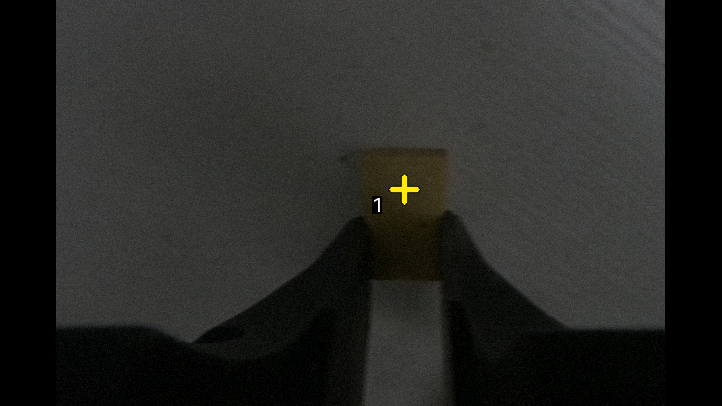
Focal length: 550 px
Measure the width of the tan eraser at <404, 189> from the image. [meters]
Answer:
0.021 meters
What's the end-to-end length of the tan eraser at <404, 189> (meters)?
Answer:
0.035 meters
